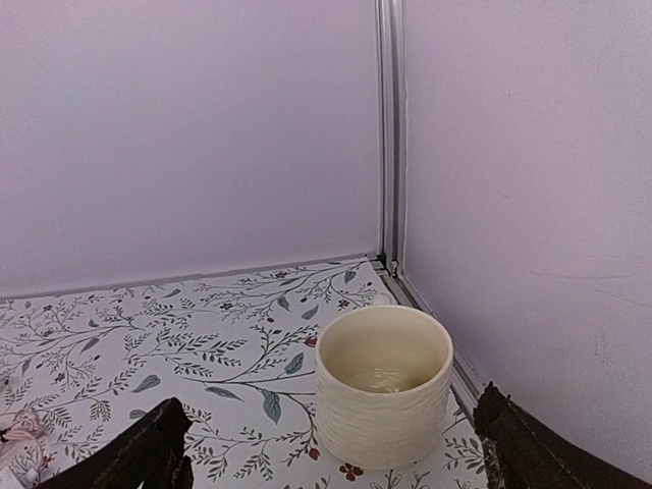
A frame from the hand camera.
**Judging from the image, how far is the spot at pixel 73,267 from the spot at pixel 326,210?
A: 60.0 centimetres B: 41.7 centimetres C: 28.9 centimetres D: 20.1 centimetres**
B

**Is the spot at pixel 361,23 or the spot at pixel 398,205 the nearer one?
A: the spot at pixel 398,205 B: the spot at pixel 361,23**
B

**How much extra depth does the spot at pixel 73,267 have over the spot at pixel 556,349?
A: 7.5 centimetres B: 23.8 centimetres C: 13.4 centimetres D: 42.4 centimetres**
B

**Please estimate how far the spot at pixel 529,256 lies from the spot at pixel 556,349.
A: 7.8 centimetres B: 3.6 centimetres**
A

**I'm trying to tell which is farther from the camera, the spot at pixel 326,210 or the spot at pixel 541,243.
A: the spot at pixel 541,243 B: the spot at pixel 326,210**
B

